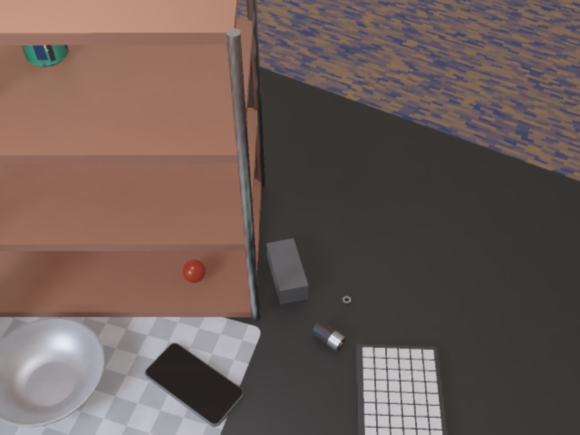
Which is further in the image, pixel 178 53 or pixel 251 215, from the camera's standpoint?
pixel 178 53

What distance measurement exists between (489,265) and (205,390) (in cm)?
54.0

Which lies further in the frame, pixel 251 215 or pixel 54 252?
pixel 54 252

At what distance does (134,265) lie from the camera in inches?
46.75

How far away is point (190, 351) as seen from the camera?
1.091 metres

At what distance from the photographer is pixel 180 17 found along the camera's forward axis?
0.740 m

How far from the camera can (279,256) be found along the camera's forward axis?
1169 mm

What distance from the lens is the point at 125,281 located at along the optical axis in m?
1.164

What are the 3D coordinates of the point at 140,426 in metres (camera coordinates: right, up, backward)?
(-0.221, -0.310, -1.008)

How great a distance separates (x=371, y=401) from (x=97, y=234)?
0.477 meters

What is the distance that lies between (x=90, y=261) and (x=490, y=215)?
73.9 cm

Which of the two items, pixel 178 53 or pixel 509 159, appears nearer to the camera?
pixel 178 53

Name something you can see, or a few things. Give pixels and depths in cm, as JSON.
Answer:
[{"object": "block", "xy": [287, 271], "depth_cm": 114.9}, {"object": "battery", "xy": [329, 335], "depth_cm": 108.1}]

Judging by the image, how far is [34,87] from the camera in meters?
0.946

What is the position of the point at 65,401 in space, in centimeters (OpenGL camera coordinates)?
(-34.0, -27.8, -103.0)

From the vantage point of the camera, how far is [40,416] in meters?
1.008

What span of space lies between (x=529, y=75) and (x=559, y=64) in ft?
0.492

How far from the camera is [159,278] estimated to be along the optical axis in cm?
116.8
